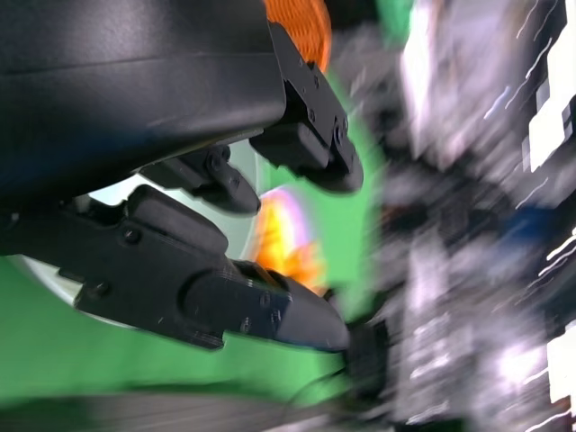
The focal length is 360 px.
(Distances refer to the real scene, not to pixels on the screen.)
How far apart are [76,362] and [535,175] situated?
3.264 m

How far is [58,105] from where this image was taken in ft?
0.147

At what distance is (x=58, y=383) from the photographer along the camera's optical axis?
0.823ft

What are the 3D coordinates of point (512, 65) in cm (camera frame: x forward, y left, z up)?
(278.6, -174.4, 121.0)

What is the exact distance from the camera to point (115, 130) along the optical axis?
0.050 meters

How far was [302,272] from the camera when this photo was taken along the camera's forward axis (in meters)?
0.461

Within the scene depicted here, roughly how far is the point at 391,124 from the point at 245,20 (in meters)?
2.028

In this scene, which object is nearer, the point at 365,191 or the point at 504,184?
the point at 365,191

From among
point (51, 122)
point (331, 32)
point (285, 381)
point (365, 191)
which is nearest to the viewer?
point (51, 122)

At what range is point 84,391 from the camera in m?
0.267

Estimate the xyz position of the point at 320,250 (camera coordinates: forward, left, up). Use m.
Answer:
(0.641, -0.048, -0.061)

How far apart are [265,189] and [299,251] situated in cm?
10.0

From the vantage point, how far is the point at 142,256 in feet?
0.232

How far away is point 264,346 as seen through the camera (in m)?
0.475

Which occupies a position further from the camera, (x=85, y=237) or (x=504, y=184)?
(x=504, y=184)

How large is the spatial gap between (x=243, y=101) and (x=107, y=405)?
0.310 meters

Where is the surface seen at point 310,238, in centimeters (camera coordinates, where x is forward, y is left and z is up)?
(57.4, -2.7, -3.4)

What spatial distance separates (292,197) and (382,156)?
167.2 cm

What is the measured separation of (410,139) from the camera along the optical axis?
1.918 m

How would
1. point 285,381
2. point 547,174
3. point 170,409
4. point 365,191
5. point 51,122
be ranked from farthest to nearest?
point 547,174
point 365,191
point 285,381
point 170,409
point 51,122

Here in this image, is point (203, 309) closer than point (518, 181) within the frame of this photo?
Yes

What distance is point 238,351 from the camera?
428 millimetres

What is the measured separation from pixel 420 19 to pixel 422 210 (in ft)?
5.639
